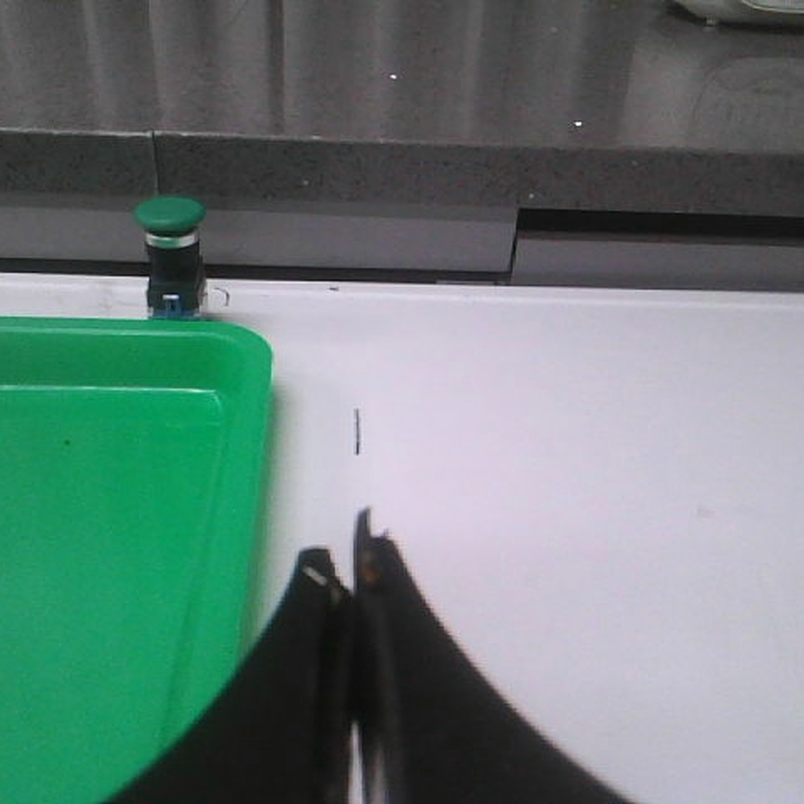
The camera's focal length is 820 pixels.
Query: What left-right and up-down translation of the end effector aligns it with the green button near column 163, row 213, leaving depth alone?
Result: 10 centimeters left and 0 centimeters up, then it's aligned.
